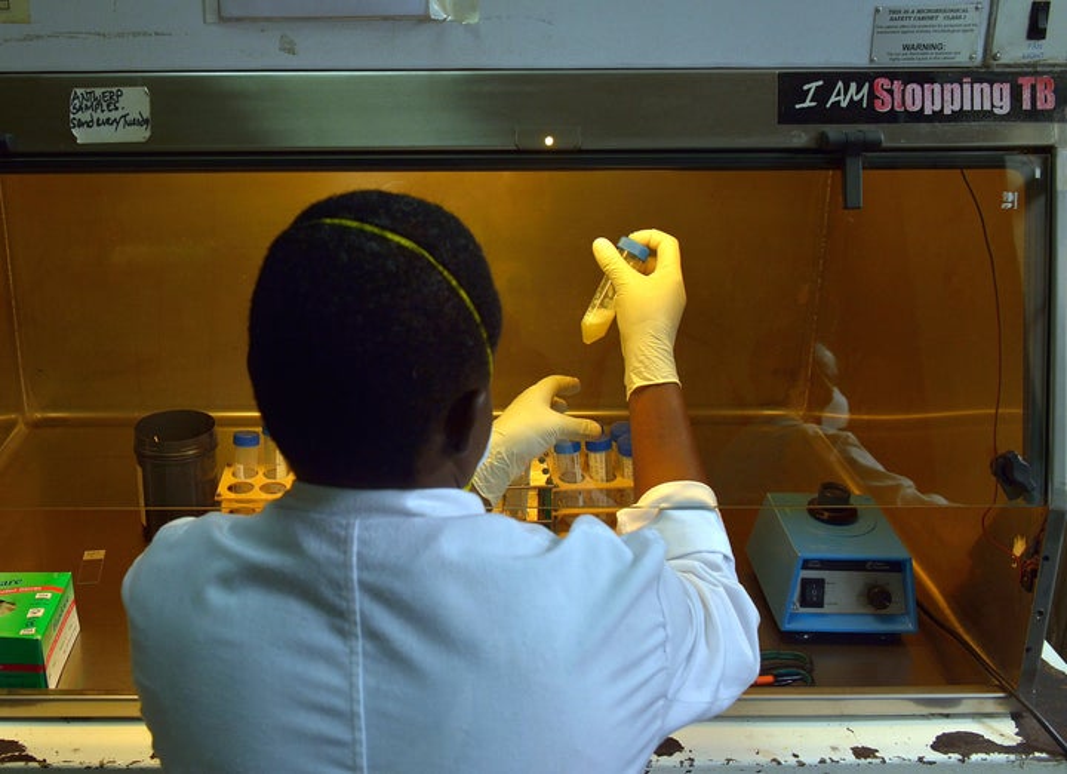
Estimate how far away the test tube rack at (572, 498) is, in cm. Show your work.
Opposite edges: (494, 509), (632, 488)
Physical size ≈ 20.5 cm
Size in the image = sqrt((632 - 494)^2 + (509 - 488)^2) = 140 px
Focal length ≈ 990 px
Depth = focal length * physical size / size in the image = 990 * 20.5 / 140 = 145.0 cm
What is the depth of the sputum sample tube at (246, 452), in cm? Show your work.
Opposite edges: (246, 430), (246, 480)
Physical size ≈ 8.0 cm
Size in the image = 480 - 430 = 50 px
Depth = focal length * physical size / size in the image = 990 * 8.0 / 50 = 158.4 cm
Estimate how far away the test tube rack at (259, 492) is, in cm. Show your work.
Opposite edges: (218, 481), (289, 489)
Physical size ≈ 11.1 cm
Size in the image = sqrt((289 - 218)^2 + (489 - 481)^2) = 71 px
Depth = focal length * physical size / size in the image = 990 * 11.1 / 71 = 154.8 cm
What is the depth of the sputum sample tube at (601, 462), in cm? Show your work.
Opposite edges: (599, 437), (602, 483)
Physical size ≈ 6.9 cm
Size in the image = sqrt((602 - 599)^2 + (483 - 437)^2) = 46 px
Depth = focal length * physical size / size in the image = 990 * 6.9 / 46 = 148.5 cm
